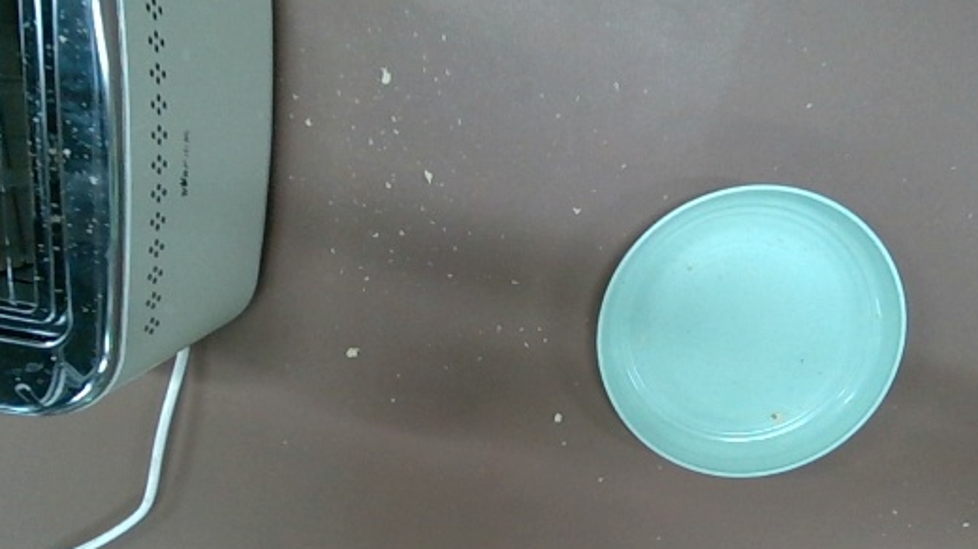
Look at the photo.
When adding a border on one side to centre the mint-green plate near <755, 316>, which side is left without a border, left or right?
(A) right (B) left
B

The toaster would end up on which side, left or right, if the picture were turned through 180°?
(A) right (B) left
A

